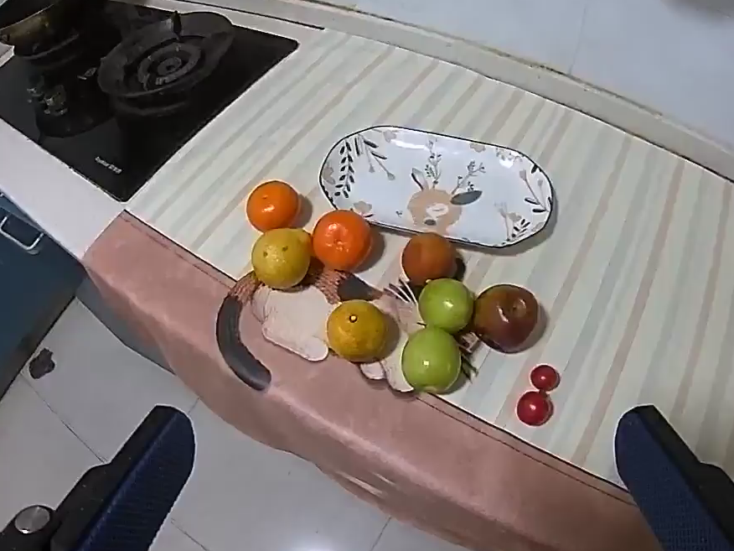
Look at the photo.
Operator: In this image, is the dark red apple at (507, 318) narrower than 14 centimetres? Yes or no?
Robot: yes
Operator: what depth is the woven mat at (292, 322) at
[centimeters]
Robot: 53.5 centimetres
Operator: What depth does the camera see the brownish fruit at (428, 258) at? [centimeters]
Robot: 52.1 centimetres
